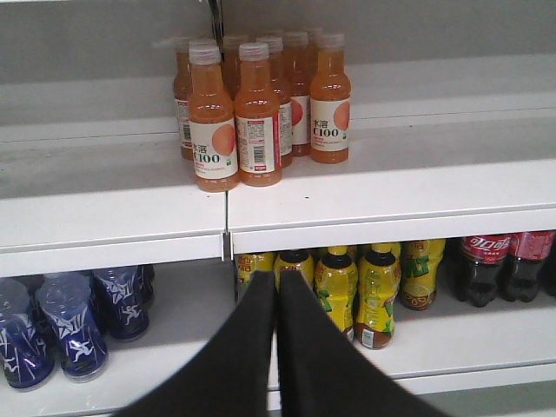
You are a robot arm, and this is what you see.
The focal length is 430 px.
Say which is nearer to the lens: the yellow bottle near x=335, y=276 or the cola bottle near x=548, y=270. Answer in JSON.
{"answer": "yellow bottle"}
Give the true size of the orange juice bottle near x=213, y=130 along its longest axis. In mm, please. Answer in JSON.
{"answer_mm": 198}
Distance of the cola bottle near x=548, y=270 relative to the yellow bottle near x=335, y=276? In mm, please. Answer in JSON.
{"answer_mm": 454}
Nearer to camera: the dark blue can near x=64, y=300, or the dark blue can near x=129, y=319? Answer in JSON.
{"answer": "dark blue can near x=64, y=300"}
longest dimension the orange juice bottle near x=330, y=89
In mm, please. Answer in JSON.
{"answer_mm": 196}
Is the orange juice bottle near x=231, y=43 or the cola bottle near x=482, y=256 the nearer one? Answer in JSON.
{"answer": "orange juice bottle"}
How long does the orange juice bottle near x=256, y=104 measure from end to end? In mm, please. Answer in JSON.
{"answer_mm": 197}
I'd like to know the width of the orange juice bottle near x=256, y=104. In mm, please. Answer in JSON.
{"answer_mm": 60}
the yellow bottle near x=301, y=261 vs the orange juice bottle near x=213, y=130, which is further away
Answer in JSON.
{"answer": "yellow bottle"}
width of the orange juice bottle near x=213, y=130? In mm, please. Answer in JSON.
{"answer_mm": 57}
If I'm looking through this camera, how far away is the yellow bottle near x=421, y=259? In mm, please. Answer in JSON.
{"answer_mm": 752}
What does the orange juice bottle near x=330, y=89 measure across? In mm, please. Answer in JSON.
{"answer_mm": 57}
